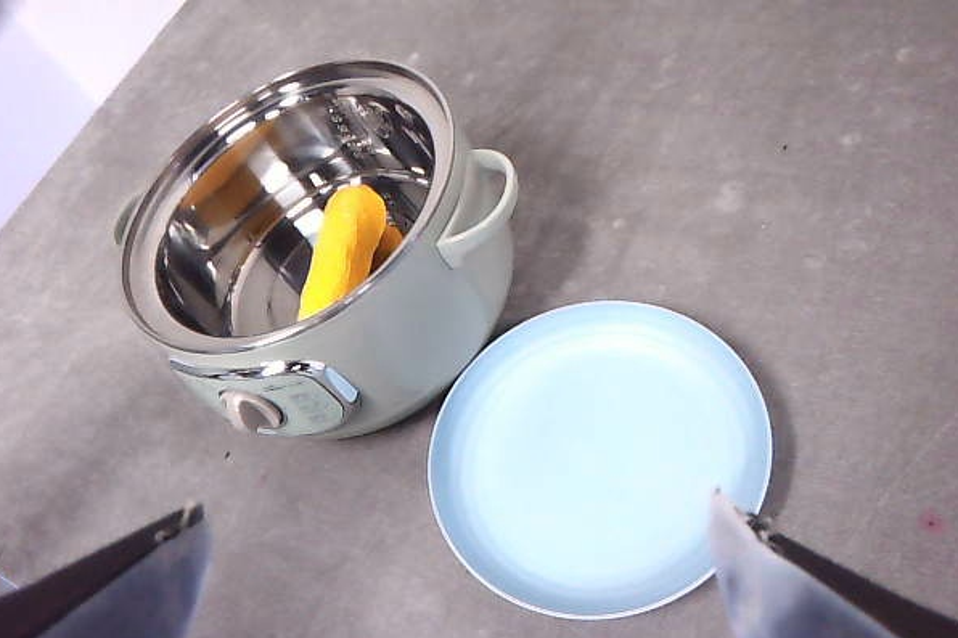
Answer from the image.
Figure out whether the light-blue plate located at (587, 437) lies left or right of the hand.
right
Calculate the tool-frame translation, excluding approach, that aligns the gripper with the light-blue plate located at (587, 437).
0.075 m right, then 0.119 m down
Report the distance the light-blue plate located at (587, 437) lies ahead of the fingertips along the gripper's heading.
0.285 m
